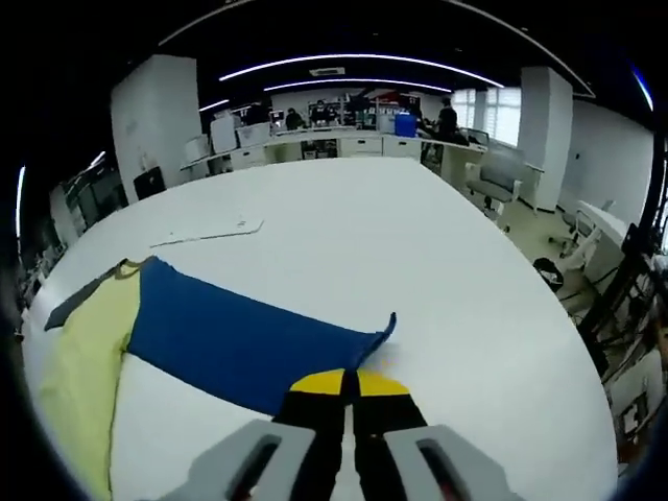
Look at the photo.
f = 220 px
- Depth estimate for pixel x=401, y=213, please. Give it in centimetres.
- 40.9 cm
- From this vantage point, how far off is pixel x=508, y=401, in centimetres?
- 12.7 cm
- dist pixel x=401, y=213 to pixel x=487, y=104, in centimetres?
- 614.8 cm
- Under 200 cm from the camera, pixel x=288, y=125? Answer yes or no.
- No
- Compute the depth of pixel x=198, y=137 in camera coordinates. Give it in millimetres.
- 1735 mm
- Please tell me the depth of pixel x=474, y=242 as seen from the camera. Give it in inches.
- 12.8 in
